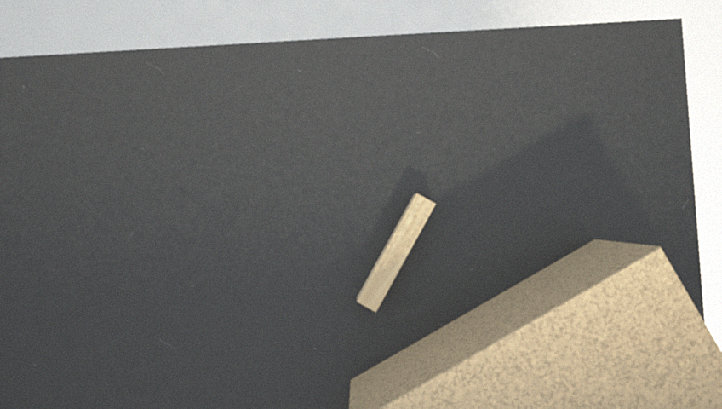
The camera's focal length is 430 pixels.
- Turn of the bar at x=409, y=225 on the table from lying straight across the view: 61 deg
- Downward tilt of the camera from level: 89 deg
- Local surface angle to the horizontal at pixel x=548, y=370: 0 deg
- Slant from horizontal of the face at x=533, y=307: 90 deg
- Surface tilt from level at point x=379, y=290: 0 deg
